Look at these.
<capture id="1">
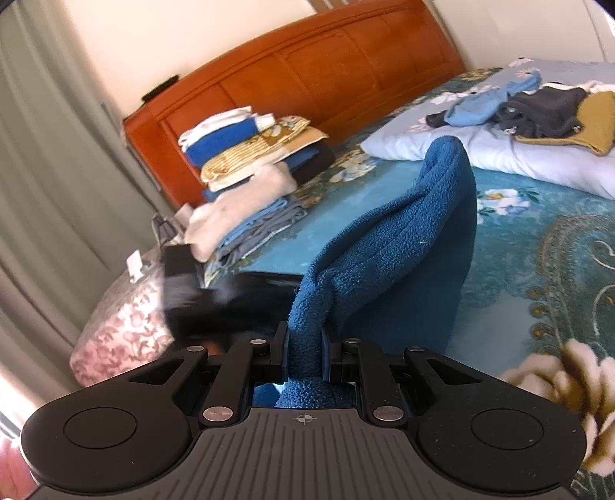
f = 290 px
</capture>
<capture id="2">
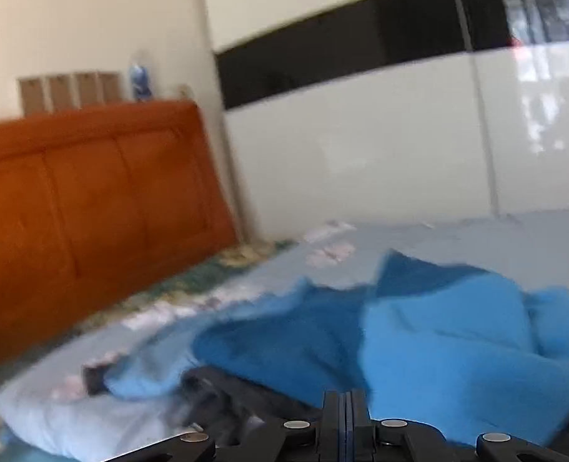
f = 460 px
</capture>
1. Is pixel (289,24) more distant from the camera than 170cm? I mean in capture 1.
no
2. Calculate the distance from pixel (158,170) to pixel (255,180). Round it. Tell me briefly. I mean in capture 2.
Estimated: 53cm.
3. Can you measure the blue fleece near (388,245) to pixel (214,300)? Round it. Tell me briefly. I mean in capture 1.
I'd say 14cm.
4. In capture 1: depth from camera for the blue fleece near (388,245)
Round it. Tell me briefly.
The depth is 13cm.
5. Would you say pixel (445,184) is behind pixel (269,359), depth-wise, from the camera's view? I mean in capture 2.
yes
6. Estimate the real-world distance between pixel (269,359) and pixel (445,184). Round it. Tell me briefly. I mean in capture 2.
128cm
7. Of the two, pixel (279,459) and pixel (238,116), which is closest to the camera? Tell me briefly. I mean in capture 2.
It's pixel (279,459).
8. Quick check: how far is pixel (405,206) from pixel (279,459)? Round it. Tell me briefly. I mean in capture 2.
That's roughly 163cm.
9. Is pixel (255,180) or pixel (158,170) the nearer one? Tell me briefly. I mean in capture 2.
It looks like pixel (158,170) is nearer.
